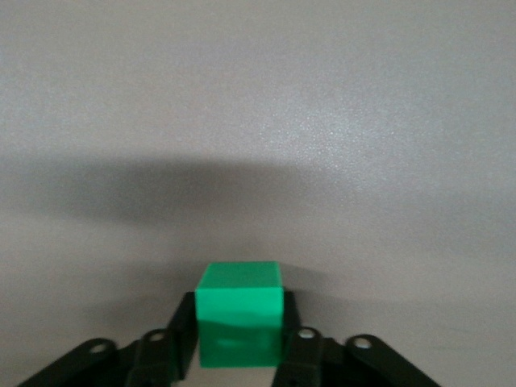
I'm curious how wide the green cube is. (in centimetres) Roughly is fine. about 4 cm
